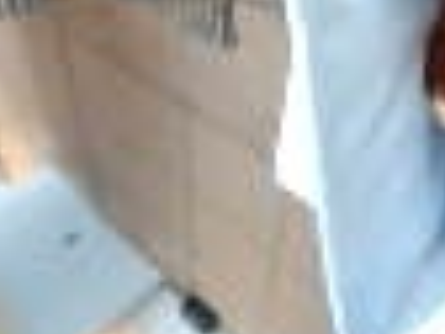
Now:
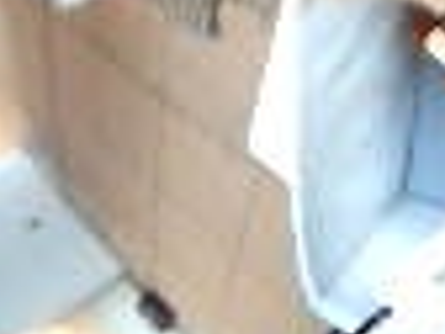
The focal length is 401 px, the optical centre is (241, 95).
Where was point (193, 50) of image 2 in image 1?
[211, 56]
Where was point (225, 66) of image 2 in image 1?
[246, 69]
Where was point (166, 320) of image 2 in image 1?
[210, 323]
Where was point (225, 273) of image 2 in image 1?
[264, 274]
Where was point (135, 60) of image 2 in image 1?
[154, 71]
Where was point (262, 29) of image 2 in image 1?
[279, 30]
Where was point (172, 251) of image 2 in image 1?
[210, 255]
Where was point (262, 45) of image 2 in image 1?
[281, 45]
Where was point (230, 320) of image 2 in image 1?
[274, 320]
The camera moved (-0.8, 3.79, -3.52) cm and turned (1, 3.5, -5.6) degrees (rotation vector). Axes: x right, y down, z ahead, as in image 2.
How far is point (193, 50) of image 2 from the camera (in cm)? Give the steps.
Match in image 1: (211, 56)
Lens distortion: small
Corrected for the turn = (211, 56) rotated by (-1, -3.5, 5.6) degrees = (190, 59)
Shift in y = 59 - 50 = 9 px, too small to triangulate
Estimated depth: about 168.4 cm
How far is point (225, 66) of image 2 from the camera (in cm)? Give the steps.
Match in image 1: (246, 69)
Lens distortion: small
Corrected for the turn = (246, 69) rotated by (-1, -3.5, 5.6) degrees = (224, 75)
Shift in y = 75 - 66 = 9 px, too small to triangulate
Estimated depth: about 158.6 cm
